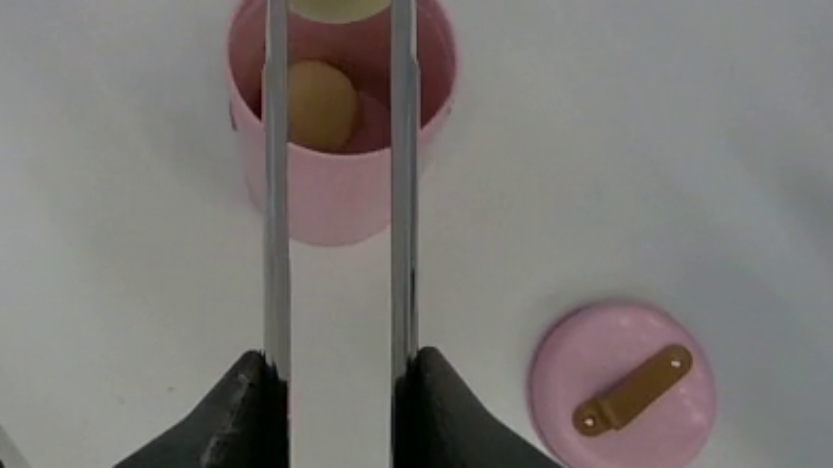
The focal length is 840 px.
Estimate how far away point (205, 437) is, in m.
0.10
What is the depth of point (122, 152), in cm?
51.5
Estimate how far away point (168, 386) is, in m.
0.49
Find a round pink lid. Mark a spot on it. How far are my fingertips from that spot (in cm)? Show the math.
Where the fingertips would meet: at (336, 367), depth ≈ 14.9 cm
Round pink lid: at (591, 354), depth ≈ 48.0 cm
Ahead = object depth - fingertip depth = 48.0 - 14.9 = 33.1 cm
Right of the fingertips ≈ 14.4 cm
Down from the fingertips ≈ 3.4 cm
Total distance = √(ahead² + right² + down²) = √(33.1² + 14.4² + 3.4²) = 36.3 cm
